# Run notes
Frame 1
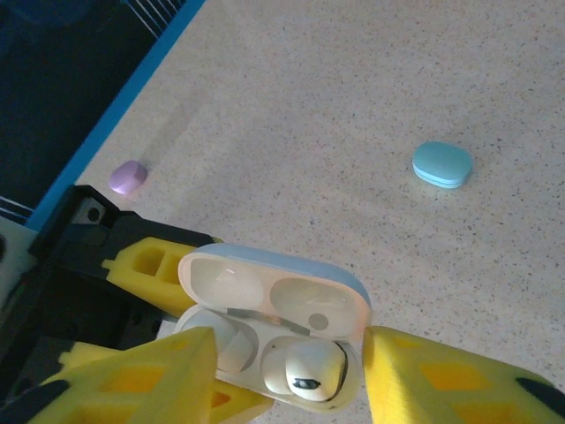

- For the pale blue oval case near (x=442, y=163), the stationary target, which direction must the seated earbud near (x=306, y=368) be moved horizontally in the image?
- Right
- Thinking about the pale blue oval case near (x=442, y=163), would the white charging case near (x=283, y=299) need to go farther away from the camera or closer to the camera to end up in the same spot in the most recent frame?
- Farther
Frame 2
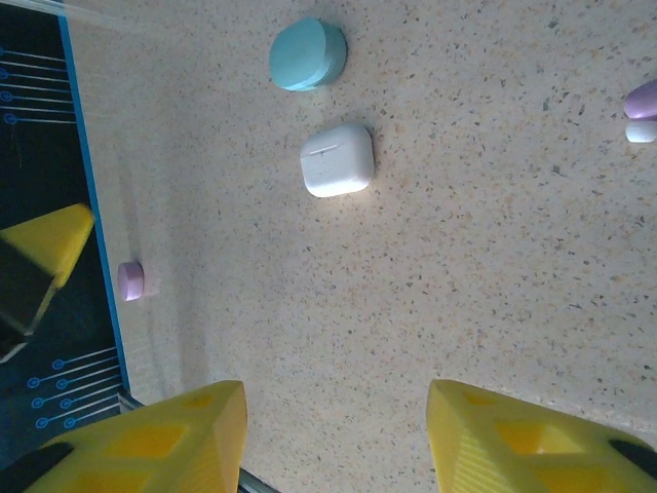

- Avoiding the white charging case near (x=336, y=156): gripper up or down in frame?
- Down
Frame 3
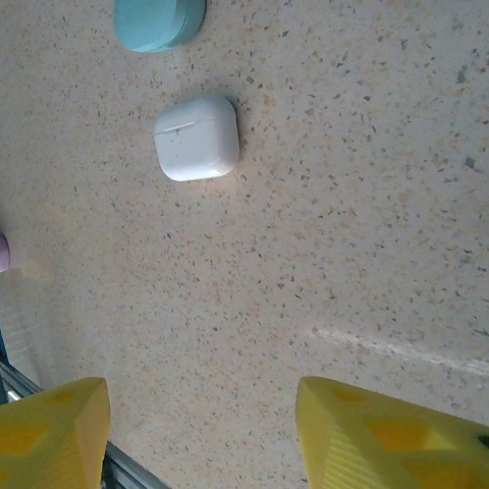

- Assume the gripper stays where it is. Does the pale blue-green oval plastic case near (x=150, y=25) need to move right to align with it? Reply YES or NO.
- YES
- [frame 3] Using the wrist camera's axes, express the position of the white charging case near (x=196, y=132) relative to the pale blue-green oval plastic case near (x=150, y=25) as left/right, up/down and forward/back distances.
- 1.0 in right, 2.3 in down, 0.0 in forward
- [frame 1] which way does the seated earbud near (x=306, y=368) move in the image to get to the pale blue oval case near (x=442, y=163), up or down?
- Up
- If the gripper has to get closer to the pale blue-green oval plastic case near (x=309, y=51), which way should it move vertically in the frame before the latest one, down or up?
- Up
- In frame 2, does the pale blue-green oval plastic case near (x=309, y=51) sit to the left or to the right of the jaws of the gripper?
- Left
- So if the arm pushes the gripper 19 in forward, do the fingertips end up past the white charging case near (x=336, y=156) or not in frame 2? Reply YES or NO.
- YES
